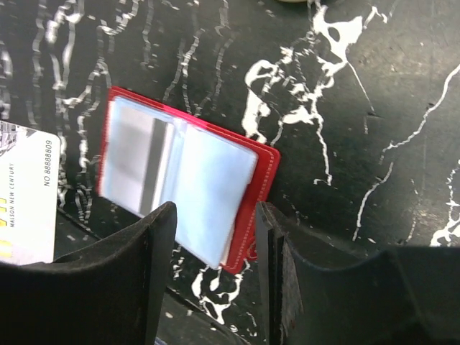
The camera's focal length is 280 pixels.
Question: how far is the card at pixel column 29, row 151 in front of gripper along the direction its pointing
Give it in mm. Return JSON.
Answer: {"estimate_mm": 11}

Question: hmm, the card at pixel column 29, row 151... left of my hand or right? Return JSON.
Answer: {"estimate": "left"}

